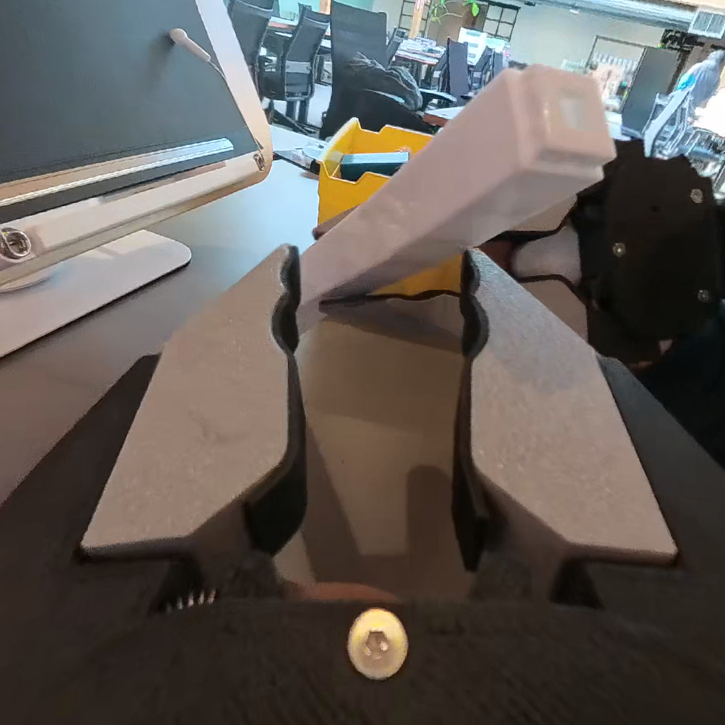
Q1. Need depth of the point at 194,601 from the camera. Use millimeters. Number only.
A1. 72

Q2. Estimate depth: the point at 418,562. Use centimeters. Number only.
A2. 21.9

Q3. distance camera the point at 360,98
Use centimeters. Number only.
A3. 193.3

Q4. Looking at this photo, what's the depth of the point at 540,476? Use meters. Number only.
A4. 0.073

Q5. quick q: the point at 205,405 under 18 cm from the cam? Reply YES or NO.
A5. YES

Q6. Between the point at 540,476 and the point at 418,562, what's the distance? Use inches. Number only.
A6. 6.3

